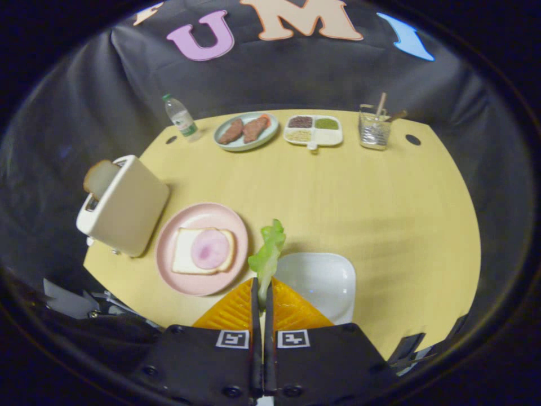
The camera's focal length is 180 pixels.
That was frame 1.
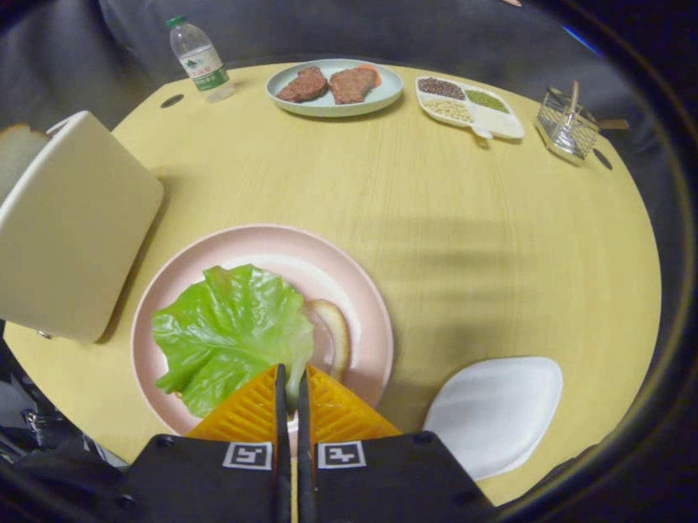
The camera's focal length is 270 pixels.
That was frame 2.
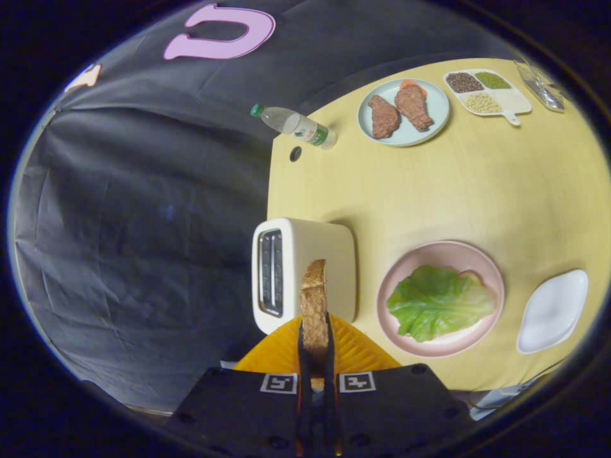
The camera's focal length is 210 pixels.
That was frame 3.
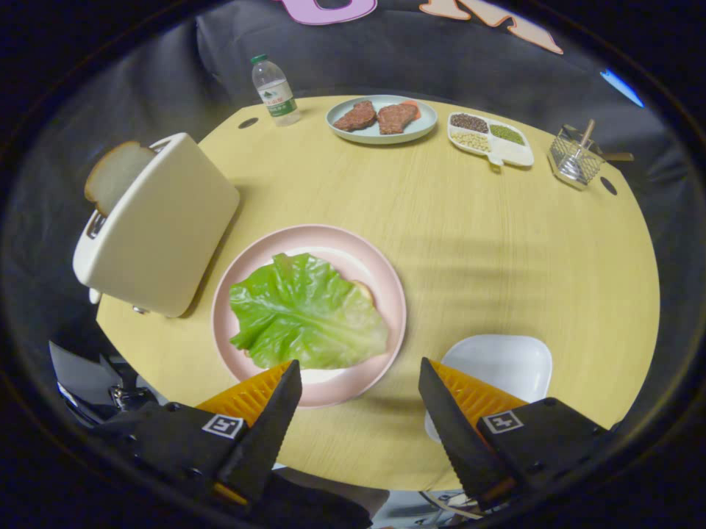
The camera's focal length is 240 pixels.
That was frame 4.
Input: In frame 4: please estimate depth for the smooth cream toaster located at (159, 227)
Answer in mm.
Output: 201
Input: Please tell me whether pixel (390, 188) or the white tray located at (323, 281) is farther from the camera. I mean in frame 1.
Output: pixel (390, 188)
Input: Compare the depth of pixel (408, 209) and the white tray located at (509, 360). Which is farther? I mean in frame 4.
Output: pixel (408, 209)
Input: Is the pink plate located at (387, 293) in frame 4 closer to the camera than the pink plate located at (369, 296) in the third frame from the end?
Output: nope
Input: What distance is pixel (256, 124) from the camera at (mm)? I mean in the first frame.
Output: 532
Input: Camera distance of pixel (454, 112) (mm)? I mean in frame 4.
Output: 370
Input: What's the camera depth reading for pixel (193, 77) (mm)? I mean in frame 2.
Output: 296
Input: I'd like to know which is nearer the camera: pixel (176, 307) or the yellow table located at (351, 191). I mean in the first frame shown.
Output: pixel (176, 307)
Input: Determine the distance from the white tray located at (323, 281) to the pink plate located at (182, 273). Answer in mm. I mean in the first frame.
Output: 254
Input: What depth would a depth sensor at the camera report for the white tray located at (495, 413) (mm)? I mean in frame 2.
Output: 164
